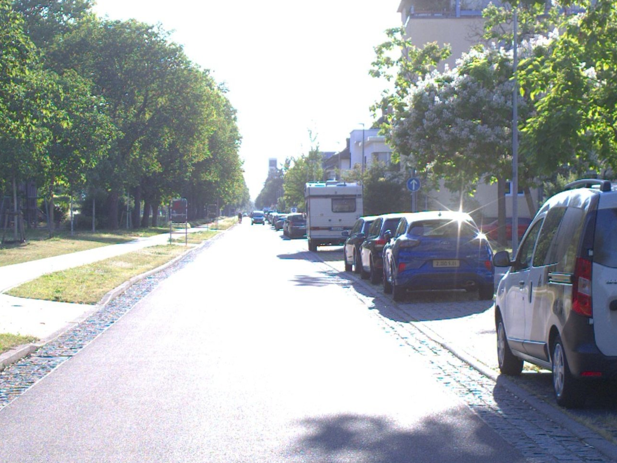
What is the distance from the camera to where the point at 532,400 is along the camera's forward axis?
1399 centimetres

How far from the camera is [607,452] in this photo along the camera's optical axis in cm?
1093

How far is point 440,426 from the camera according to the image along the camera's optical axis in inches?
479

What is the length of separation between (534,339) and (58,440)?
4.99 meters

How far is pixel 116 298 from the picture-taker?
94.5 feet

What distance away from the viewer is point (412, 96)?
163 feet

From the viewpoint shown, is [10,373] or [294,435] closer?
[294,435]

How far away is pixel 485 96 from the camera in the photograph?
152 feet

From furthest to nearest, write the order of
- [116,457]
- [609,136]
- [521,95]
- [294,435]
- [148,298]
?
[521,95], [609,136], [148,298], [294,435], [116,457]

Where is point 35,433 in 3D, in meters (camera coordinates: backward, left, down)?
(-11.71, 1.96, 1.44)

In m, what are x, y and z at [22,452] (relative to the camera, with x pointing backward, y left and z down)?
(-10.59, 1.86, 1.43)

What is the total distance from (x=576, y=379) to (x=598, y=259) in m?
1.04

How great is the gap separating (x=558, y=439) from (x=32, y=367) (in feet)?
23.6

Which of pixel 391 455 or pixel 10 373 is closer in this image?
pixel 391 455

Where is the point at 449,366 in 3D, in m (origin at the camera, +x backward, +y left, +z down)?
(-17.33, -1.49, 1.41)

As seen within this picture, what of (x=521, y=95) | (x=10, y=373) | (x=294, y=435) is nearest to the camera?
(x=294, y=435)

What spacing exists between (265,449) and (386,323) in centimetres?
1295

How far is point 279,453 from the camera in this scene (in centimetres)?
1050

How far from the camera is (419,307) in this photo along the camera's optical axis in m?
27.3

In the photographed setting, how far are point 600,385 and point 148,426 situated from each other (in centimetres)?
359

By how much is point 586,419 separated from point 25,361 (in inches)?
277

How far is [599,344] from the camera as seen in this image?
41.1 feet

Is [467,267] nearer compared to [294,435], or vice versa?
[294,435]
